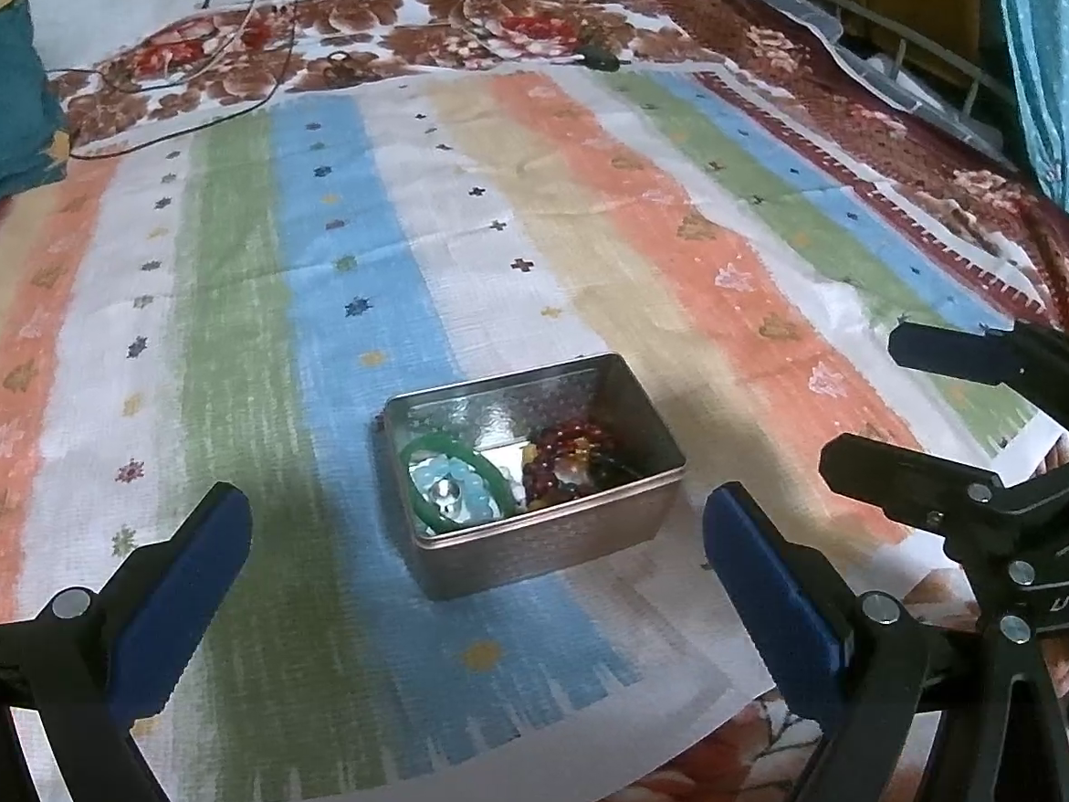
> With 12 o'clock as straight ahead, which is closer to the direction of the striped cloth at 303,299 for a viewer at the camera looking where it looks: 3 o'clock or 9 o'clock?
A) 3 o'clock
B) 9 o'clock
B
> I want a half-size crop that includes the part of the striped cloth at 303,299. Which half do I discard, left or right?
A) left
B) right
B
